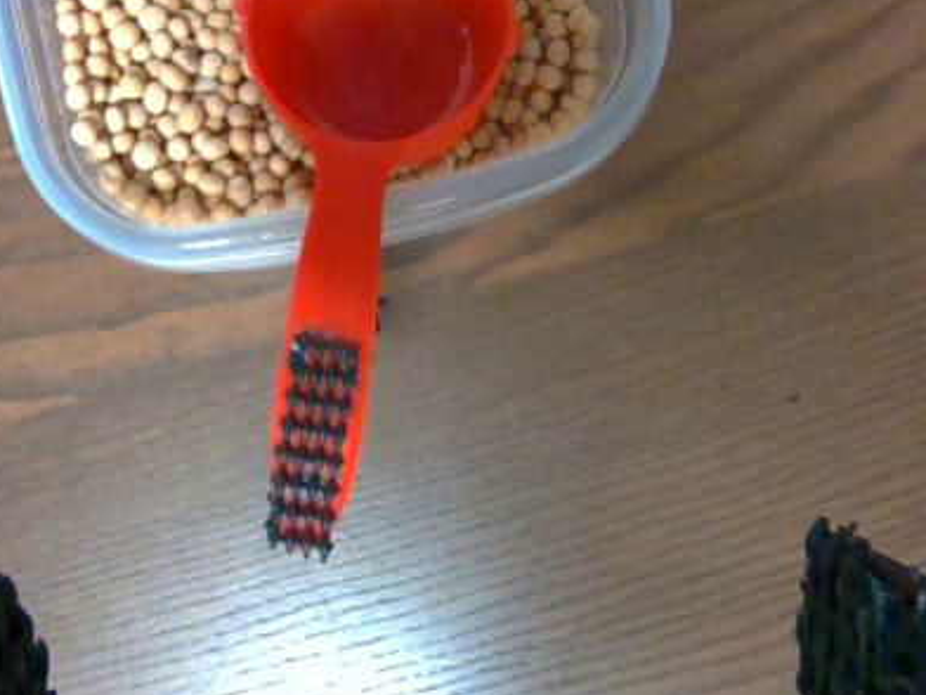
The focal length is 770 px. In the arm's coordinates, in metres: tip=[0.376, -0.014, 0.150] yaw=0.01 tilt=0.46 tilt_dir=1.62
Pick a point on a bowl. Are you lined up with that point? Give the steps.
Bowl: at (442, 204)
Going straight down, the gripper lands at: (403, 476)
Offset right in the image: about 0.010 m
Offset up in the image: about 0.074 m
Image right, in the arm's axes = (cos(yaw), sin(yaw)) = (cos(0.01), sin(0.01)) = (1.000, 0.010)
Image up, in the arm's axes = (-sin(yaw), cos(yaw)) = (-0.010, 1.000)
Move = offset right * image right + offset up * image up = 0.010 * (1.000, 0.010) + 0.074 * (-0.010, 1.000) = (0.009, 0.074) m
Target = tip + move = (0.376, -0.014) + (0.009, 0.074) = (0.385, 0.060) m
Distance to move = sqrt(0.009^2 + 0.074^2) = 0.075 m
Lined up (within 0.02 m)? 0.075 >= 0.02, so no
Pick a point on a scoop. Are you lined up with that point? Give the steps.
Scoop: at (381, 27)
Going straight down, the gripper lands at: (403, 476)
Offset right in the image: about -0.006 m
Offset up in the image: about 0.126 m
Image right, in the arm's axes = (cos(yaw), sin(yaw)) = (cos(0.01), sin(0.01)) = (1.000, 0.010)
Image up, in the arm's axes = (-sin(yaw), cos(yaw)) = (-0.010, 1.000)
Move = offset right * image right + offset up * image up = -0.006 * (1.000, 0.010) + 0.126 * (-0.010, 1.000) = (-0.007, 0.126) m
Target = tip + move = (0.376, -0.014) + (-0.007, 0.126) = (0.369, 0.112) m
Distance to move = sqrt((-0.007)^2 + 0.126^2) = 0.126 m
Lined up (within 0.02 m)? 0.126 >= 0.02, so no
